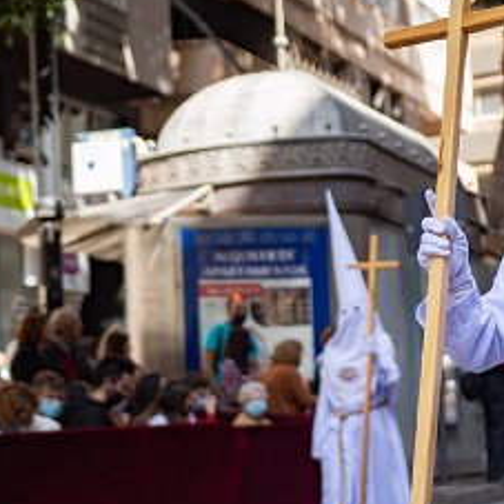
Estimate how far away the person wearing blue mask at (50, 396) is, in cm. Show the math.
Endpoints: (49, 370), (49, 418)
Physical span ≈ 31.5 cm
Apparent span = 418 - 370 = 48 px
Focal length ≈ 1670 px
Distance from the camera = focal length * physical span / apparent span = 1670 * 31.5 / 48 = 1095.9 cm
